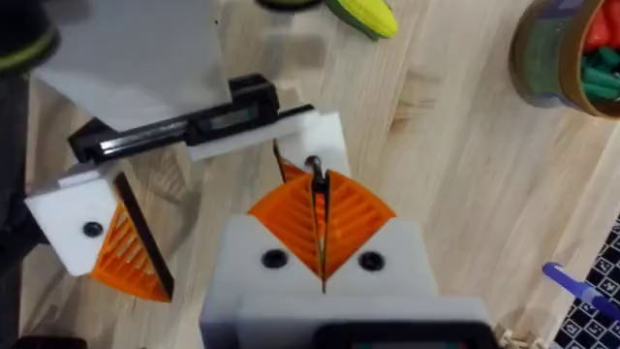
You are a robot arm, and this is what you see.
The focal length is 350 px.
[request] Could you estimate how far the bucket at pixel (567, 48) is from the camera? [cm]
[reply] 33.9 cm from the camera.
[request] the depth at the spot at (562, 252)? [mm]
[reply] I'd say 540 mm.
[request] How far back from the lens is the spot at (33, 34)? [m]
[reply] It's about 0.070 m away.
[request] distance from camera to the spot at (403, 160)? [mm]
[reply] The camera is 432 mm from the spot at (403, 160).
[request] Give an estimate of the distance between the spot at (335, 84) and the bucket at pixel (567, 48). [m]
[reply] Best guess: 0.225 m.
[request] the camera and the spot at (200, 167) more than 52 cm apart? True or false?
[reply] false
